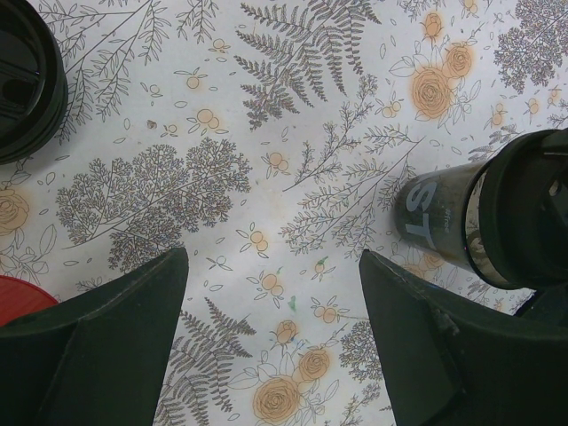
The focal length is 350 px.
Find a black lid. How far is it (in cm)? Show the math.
Location: (524, 200)
Edge pixels: (523, 135), (523, 286)
Span in the image = 286 - 135 = 151 px
Real span ~ 8.1 cm
Distance = focal length * real span / span in the image = 350 * 8.1 / 151 = 18.8 cm
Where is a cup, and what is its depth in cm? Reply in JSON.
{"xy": [492, 216], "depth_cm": 18.3}
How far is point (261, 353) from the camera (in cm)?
27.4
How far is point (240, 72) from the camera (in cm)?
25.3
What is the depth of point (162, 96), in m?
0.239
